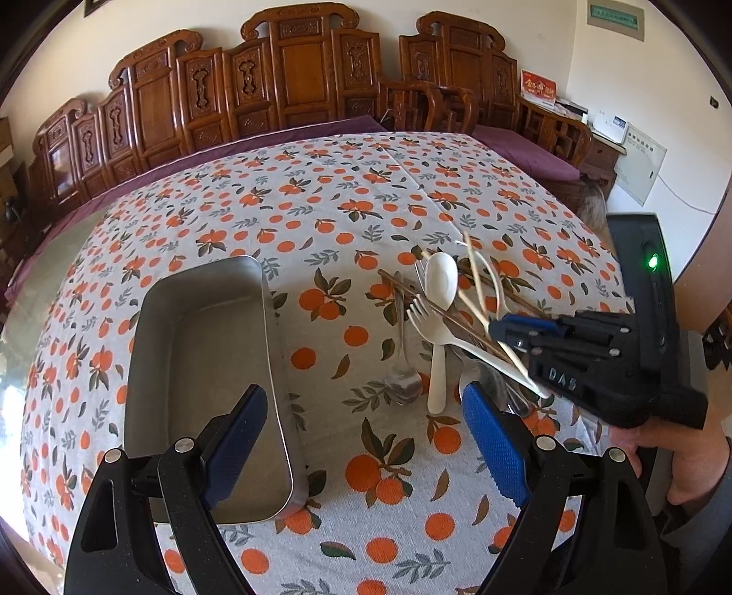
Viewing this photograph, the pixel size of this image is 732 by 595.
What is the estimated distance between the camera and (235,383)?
21.0cm

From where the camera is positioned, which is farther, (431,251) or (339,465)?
(431,251)

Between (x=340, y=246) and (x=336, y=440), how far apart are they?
213 millimetres

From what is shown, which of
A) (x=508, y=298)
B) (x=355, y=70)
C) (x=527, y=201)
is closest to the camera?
(x=508, y=298)

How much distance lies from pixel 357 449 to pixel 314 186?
1.254 feet

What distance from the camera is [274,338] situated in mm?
211

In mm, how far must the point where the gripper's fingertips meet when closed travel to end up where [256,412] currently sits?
52

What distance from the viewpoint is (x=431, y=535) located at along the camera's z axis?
14.2 centimetres

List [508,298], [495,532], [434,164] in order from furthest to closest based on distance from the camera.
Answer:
[434,164], [508,298], [495,532]

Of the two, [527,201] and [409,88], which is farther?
[409,88]

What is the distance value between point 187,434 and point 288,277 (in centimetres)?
18.4

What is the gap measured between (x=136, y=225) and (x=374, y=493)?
563 millimetres

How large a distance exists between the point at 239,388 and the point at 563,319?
0.888 feet

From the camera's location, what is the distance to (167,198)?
0.432 meters

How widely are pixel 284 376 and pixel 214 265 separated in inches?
4.69

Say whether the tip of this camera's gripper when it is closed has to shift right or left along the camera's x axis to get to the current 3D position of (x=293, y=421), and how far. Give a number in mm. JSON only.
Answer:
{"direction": "left", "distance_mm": 51}

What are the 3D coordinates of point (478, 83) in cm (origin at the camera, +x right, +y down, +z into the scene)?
(58.3, -117.7, 101.2)

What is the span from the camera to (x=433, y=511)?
15.4cm

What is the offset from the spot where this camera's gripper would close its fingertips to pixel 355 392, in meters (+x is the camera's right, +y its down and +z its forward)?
(-0.007, 0.028, 0.080)

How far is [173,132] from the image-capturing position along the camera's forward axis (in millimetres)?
854

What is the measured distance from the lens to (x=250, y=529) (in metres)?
0.140

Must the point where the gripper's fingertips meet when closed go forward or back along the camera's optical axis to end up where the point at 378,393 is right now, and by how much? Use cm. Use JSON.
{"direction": "forward", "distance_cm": 8.0}

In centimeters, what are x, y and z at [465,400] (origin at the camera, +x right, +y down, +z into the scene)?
(4.4, 3.9, 11.3)

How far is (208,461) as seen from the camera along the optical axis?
66 mm

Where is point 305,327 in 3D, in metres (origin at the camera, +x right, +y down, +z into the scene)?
(-0.053, 0.014, 0.248)

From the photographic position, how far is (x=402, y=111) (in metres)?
0.828

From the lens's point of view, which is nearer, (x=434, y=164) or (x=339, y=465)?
(x=339, y=465)
